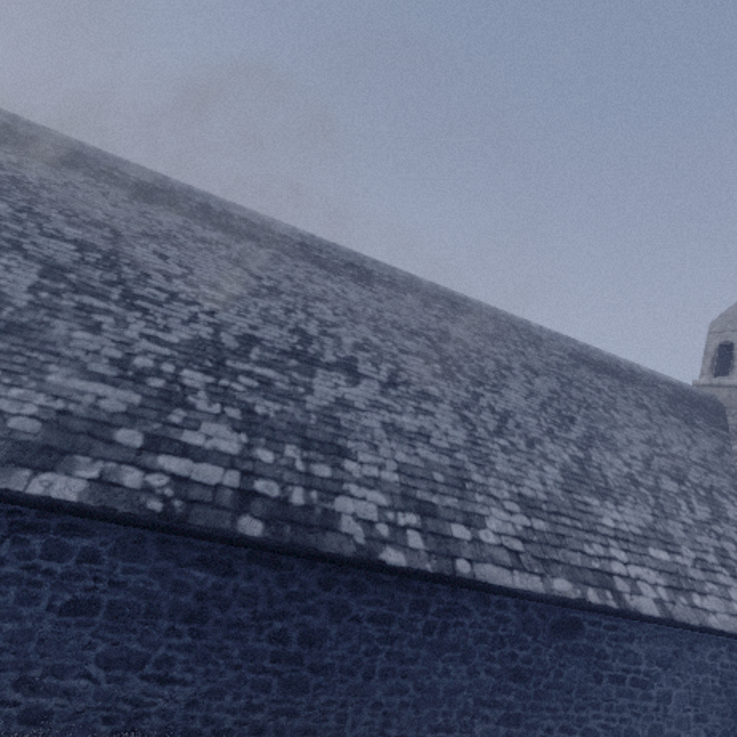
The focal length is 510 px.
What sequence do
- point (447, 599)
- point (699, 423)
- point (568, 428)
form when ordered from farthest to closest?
point (699, 423) → point (568, 428) → point (447, 599)

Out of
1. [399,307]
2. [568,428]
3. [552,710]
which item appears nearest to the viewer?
[552,710]

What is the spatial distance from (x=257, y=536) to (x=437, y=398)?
17.0ft

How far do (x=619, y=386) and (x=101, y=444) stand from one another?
14.1m

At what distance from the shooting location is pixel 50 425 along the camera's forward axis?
6.28 m

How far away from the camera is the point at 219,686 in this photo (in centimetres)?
642

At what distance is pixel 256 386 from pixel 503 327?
888 centimetres

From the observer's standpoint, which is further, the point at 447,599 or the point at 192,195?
the point at 192,195

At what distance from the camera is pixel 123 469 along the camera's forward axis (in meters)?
6.29

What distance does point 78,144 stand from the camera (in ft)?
38.2

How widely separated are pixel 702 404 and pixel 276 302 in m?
15.1

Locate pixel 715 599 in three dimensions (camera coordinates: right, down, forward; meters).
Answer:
(6.56, 4.35, 9.73)

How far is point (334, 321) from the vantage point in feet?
36.4

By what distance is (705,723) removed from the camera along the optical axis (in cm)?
923

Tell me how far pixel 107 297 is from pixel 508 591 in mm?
7896

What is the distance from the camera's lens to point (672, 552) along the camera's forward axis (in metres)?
10.2

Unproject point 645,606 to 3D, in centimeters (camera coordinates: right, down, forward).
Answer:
(465, 400, 866)

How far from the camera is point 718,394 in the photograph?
60.6 feet

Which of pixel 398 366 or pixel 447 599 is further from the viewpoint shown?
pixel 398 366

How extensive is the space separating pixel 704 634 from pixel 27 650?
34.8ft

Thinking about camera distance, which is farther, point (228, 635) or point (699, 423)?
point (699, 423)

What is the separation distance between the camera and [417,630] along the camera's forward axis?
24.1 feet

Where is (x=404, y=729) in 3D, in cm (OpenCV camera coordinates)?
(50, 504, 725)
